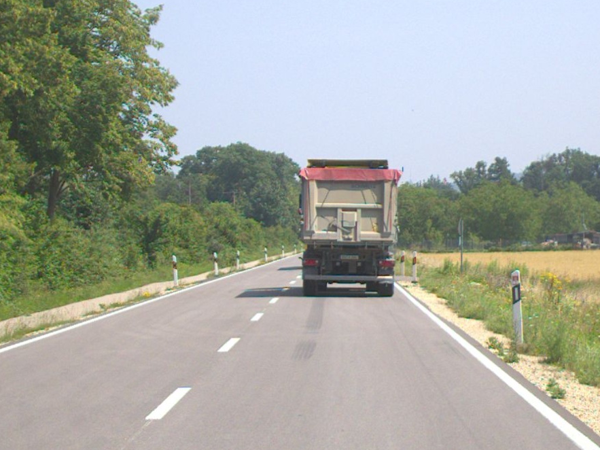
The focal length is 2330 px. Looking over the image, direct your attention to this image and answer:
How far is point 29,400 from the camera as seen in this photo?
74.5 feet

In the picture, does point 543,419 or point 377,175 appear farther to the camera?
point 377,175

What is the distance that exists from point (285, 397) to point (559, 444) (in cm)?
517

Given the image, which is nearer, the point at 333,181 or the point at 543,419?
the point at 543,419

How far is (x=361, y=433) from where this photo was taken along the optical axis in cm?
1851

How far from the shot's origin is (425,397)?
22.5m

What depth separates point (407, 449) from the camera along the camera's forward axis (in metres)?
17.2

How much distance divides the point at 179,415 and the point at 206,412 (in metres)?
0.31

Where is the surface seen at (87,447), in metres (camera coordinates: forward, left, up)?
(17.38, 1.59, -1.65)

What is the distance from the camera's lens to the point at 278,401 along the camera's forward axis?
2203cm

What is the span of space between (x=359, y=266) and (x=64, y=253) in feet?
38.8

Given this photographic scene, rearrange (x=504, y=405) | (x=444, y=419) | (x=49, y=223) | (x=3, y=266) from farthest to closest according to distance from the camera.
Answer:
(x=49, y=223) > (x=3, y=266) > (x=504, y=405) > (x=444, y=419)

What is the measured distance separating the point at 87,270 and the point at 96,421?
57.3m

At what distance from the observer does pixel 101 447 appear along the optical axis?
17009 millimetres

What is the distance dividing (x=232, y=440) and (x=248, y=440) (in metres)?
0.12

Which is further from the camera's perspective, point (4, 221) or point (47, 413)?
point (4, 221)

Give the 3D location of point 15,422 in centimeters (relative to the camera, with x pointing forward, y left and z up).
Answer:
(1981, 241, -167)

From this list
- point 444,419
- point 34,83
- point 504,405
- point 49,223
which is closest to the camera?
point 444,419

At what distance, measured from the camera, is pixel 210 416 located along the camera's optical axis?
65.4 feet

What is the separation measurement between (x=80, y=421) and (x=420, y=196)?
41636 mm

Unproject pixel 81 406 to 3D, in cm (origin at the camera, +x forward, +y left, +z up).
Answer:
(2153, 202, -167)

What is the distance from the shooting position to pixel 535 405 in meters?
21.7

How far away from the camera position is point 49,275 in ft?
231
